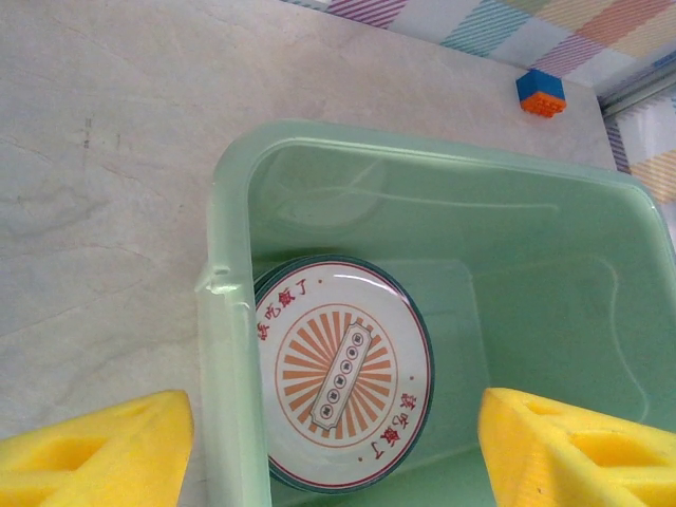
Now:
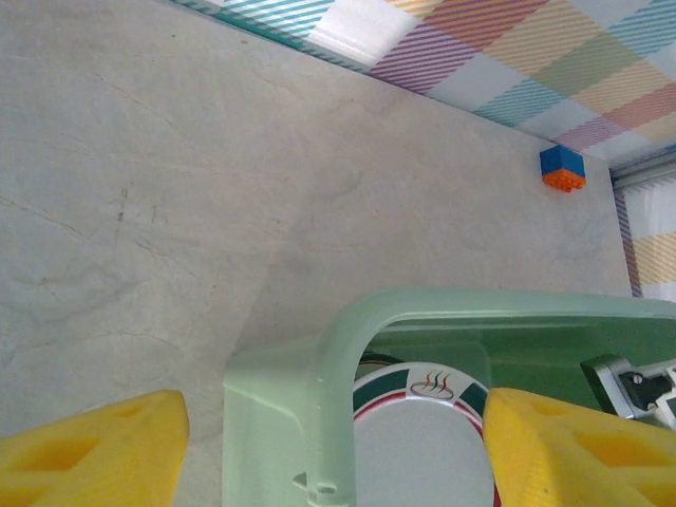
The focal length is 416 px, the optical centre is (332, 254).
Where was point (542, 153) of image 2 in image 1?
[518, 80]
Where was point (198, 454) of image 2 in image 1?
[176, 355]
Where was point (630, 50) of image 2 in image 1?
out of view
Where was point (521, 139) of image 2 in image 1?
[494, 68]
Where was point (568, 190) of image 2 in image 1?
[549, 115]
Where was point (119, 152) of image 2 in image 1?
[81, 87]
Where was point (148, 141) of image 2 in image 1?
[108, 76]
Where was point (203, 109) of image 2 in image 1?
[159, 47]
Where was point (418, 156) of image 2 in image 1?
[383, 86]
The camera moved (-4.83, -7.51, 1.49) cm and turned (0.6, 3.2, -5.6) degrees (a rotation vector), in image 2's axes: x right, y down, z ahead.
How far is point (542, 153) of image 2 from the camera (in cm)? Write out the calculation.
In image 1: (518, 80)
Lens distortion: small
Without the rotation = (518, 80) rotated by (-0.6, -3.2, 5.6) degrees = (505, 106)
Shift in y = 106 − 153 = -47 px
Pixels from centre = 106 − 254 = -148 px
Depth = (focal length × move down − pixels from centre × move ahead) / shift = (416 × (-7.51) − (-148) × 1.49) / (-47) = (-3124.16 − (-220.52)) / (-47) = -2903.64 / (-47) = 61.8 cm
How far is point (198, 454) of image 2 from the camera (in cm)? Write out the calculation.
In image 1: (176, 355)
Lens distortion: small
Without the rotation = (176, 355) rotated by (-0.6, -3.2, 5.6) degrees = (139, 345)
Shift in y = 345 − 454 = -109 px
Pixels from centre = 345 − 254 = 91 px
Depth = (focal length × move down − pixels from centre × move ahead) / shift = (416 × (-7.51) − 91 × 1.49) / (-109) = (-3124.16 − 135.59) / (-109) = -3259.75 / (-109) = 29.9 cm
